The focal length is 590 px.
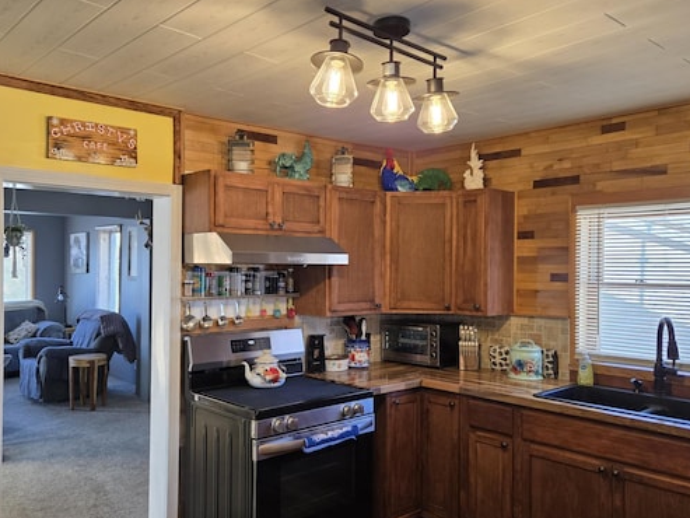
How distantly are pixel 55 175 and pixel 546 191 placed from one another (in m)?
2.78

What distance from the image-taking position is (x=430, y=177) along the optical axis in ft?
13.3

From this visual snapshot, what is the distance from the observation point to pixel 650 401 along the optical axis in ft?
10.3

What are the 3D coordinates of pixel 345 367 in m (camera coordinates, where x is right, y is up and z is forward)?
(0.00, -0.70, 3.78)

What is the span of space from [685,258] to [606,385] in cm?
81

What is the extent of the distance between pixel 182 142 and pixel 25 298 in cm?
803

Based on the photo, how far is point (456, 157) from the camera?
4.17 metres

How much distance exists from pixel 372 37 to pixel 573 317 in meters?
2.20

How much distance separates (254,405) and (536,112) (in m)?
2.17

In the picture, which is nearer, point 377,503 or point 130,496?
point 377,503

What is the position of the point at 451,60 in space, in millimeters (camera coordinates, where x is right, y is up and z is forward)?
(428, 799, 2442)

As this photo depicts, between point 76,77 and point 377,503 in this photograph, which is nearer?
point 76,77

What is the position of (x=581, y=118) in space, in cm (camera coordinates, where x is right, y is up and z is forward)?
(134, 80, 344)

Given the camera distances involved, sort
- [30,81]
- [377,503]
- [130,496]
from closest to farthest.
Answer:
[30,81]
[377,503]
[130,496]

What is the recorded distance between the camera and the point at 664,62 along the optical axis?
99.1 inches

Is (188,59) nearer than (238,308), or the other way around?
(188,59)

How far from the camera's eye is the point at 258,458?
2672mm

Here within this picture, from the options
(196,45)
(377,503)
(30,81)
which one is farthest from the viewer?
(377,503)

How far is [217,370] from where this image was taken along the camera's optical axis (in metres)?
3.22

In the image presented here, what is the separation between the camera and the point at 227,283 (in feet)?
11.1

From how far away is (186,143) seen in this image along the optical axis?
3.24 metres

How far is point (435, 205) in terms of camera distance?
3867mm

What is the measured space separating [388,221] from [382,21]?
197cm
